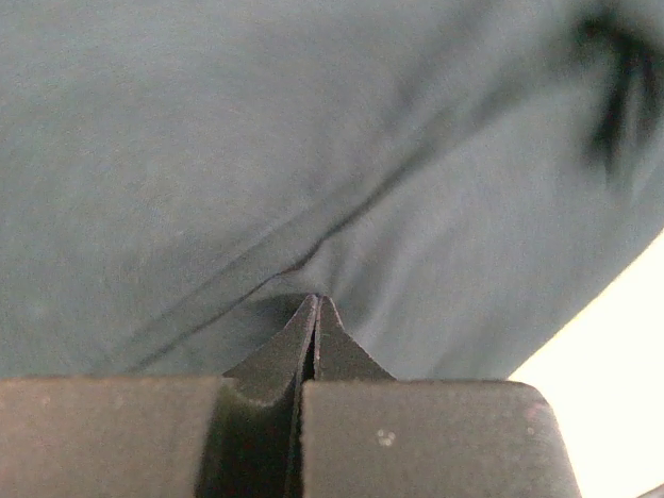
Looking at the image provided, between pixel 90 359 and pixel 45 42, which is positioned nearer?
pixel 45 42

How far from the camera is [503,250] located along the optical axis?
0.569 ft

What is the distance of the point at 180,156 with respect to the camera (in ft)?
0.399

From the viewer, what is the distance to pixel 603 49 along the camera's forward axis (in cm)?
15.7

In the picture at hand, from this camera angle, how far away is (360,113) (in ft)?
0.454

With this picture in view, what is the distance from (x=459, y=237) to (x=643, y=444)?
0.229 metres

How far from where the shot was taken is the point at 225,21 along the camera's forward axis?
116mm

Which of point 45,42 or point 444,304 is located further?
point 444,304

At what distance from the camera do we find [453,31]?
0.462 ft

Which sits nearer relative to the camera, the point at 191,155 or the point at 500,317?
the point at 191,155

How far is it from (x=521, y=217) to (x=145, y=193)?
14.2cm

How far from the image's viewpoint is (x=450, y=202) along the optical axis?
160 millimetres

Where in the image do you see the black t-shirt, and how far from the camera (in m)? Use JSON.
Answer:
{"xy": [312, 133], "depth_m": 0.133}

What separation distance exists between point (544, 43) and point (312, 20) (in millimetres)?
88

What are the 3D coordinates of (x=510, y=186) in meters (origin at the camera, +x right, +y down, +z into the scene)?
(0.072, -0.025, 0.167)

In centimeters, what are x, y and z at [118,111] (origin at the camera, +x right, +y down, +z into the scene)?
(-5.8, -3.8, 11.3)

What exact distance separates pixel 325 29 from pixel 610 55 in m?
0.114

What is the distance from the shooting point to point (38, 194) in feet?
0.367
